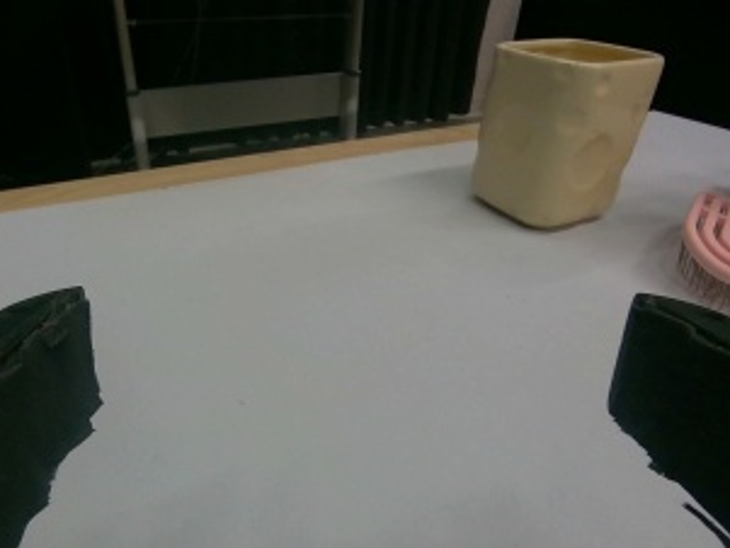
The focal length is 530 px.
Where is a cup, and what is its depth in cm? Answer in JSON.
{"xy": [573, 86], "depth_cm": 31.0}
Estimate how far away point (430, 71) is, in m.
2.351
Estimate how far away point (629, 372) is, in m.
0.084
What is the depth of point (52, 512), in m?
0.183
